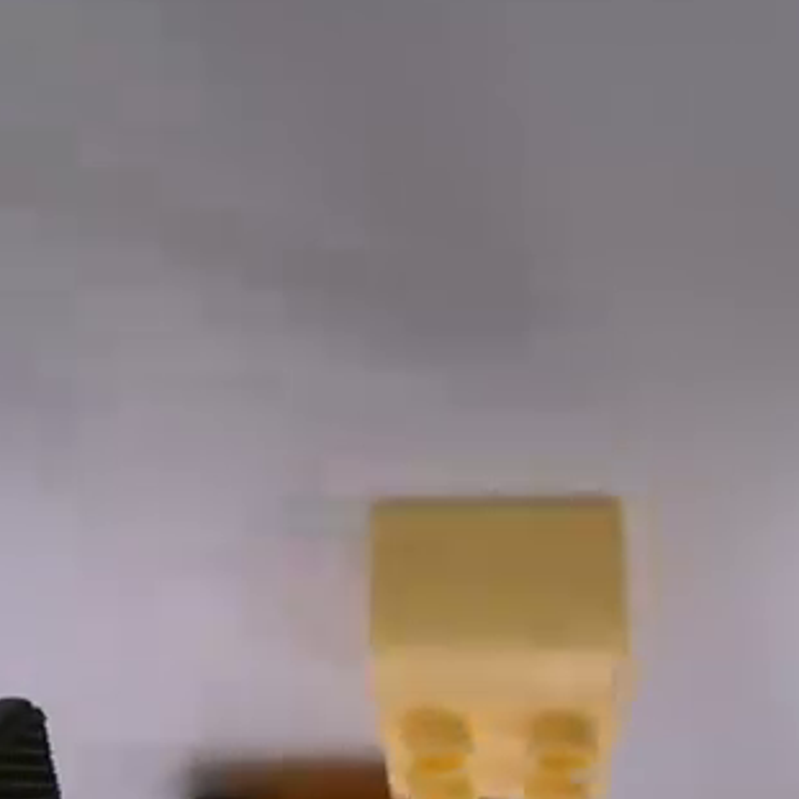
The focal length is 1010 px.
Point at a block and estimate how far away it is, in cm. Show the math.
Position in the image: (502, 610)
Edge pixels: (371, 662), (630, 658)
Apparent size = √((630 − 371)² + (662 − 658)²) = 259 px
Physical size ≈ 3.1 cm
Depth = focal length × physical size / apparent size = 1010 × 3.1 / 259 = 12.1 cm
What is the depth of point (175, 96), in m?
0.09
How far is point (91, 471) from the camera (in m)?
0.12
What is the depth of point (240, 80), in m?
0.09
